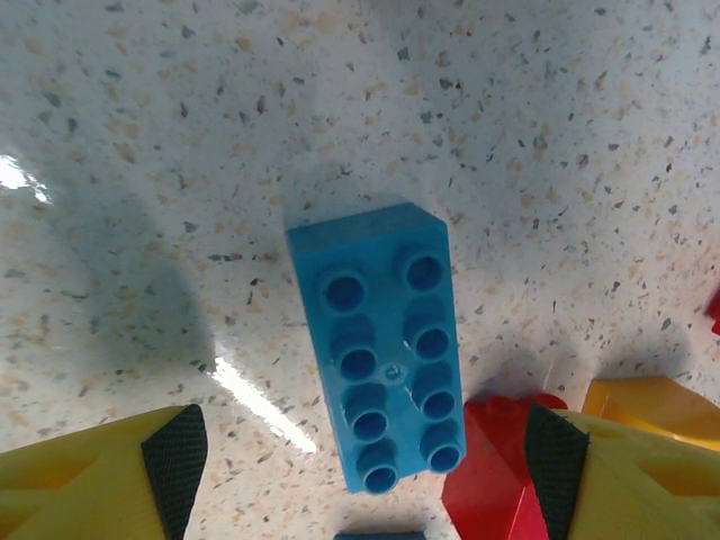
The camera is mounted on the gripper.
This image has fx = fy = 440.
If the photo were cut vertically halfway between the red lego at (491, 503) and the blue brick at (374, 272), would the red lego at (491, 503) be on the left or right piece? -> Right
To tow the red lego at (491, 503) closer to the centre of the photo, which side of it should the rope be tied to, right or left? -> Left
